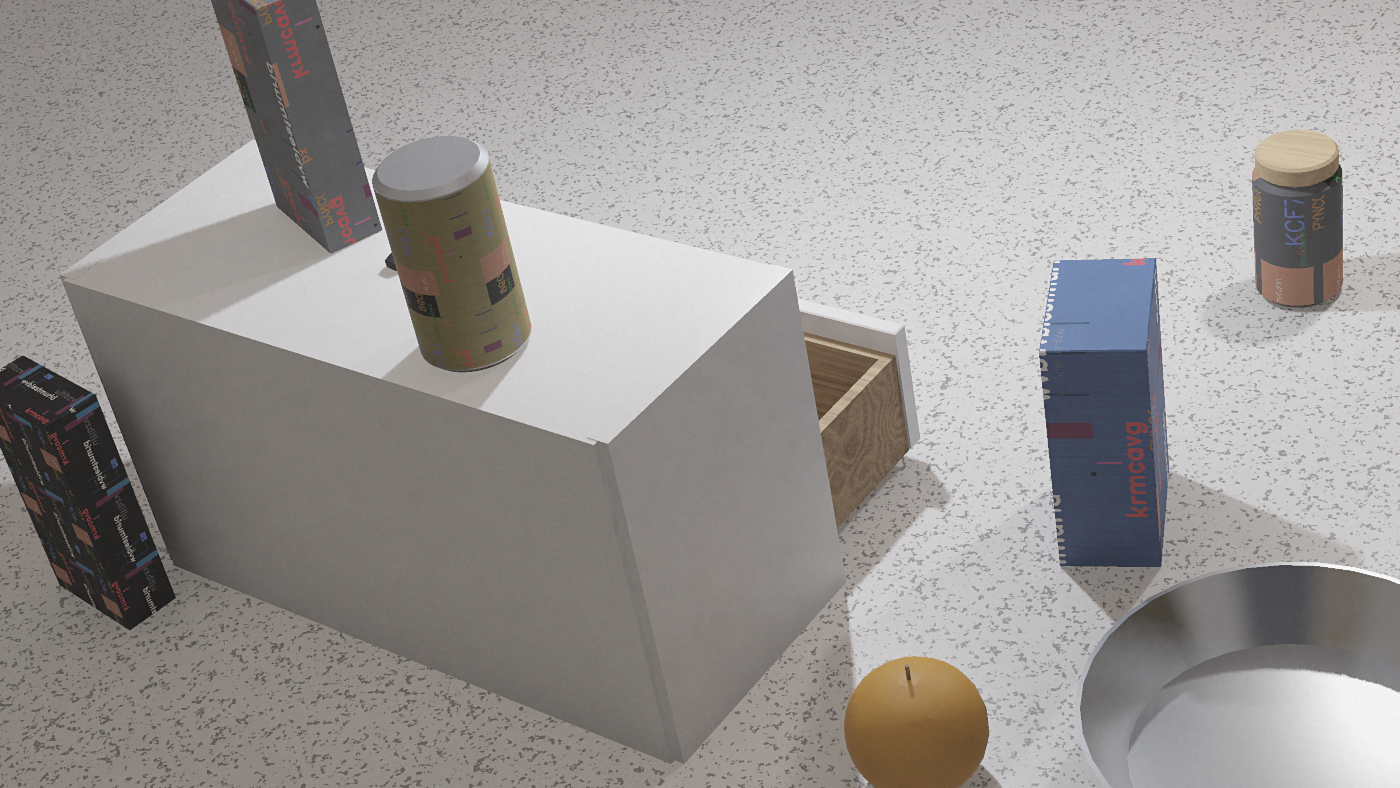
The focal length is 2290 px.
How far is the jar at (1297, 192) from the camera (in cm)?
163.0
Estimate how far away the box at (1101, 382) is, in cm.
144.2
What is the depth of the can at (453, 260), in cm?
129.5
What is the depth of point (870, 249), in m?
1.794
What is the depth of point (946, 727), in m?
1.266
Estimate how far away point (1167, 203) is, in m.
1.776
